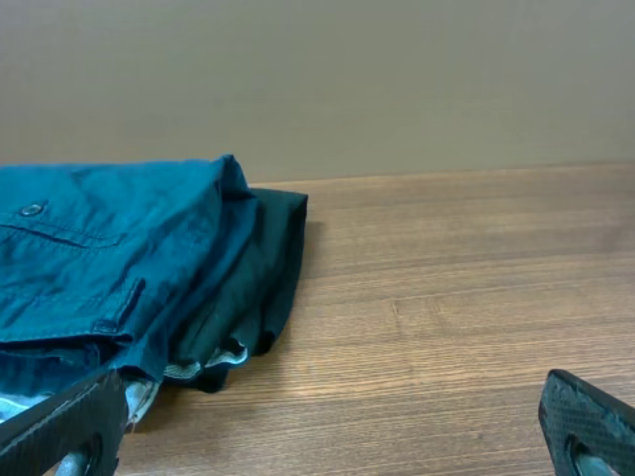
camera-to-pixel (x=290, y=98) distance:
559 millimeters
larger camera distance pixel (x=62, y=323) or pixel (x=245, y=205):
pixel (x=245, y=205)
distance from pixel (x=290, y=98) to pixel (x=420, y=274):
295 millimeters
